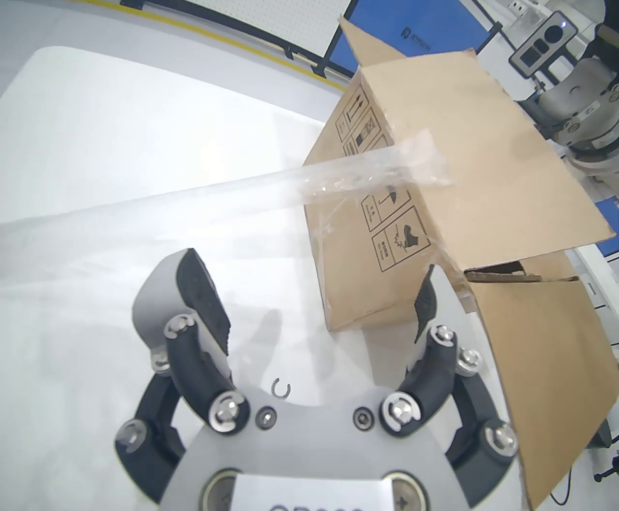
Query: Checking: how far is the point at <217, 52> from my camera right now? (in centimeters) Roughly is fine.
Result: About 157 centimeters from the camera.
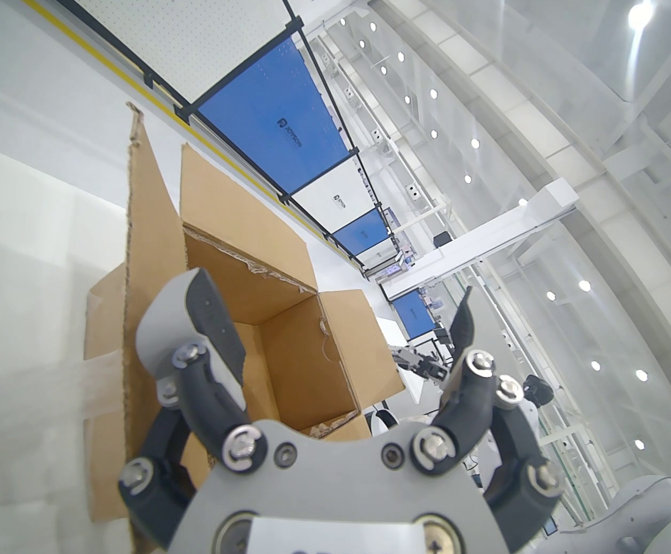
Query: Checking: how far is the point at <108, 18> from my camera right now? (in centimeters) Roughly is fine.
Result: About 137 centimeters from the camera.
